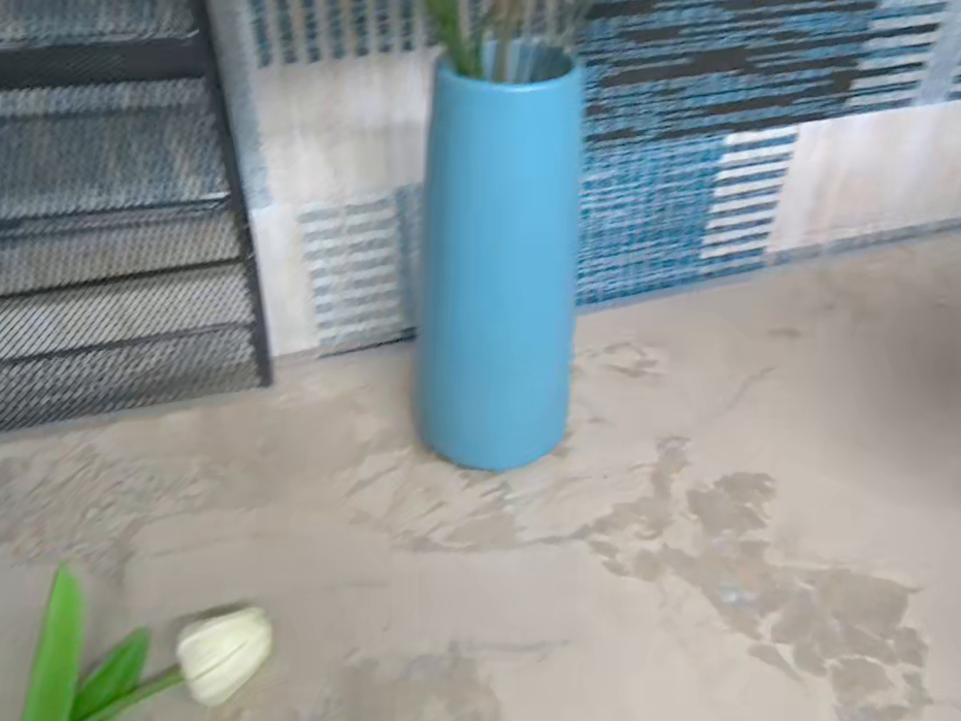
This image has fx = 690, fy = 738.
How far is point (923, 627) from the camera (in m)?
0.352
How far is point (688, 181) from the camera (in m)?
0.564
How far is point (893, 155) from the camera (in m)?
0.610
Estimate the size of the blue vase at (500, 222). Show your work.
Physical span: about 20.7 cm
Edges: (488, 468), (507, 83)
Span in the image = sqrt((507 - 488)^2 + (468 - 83)^2) = 385 px
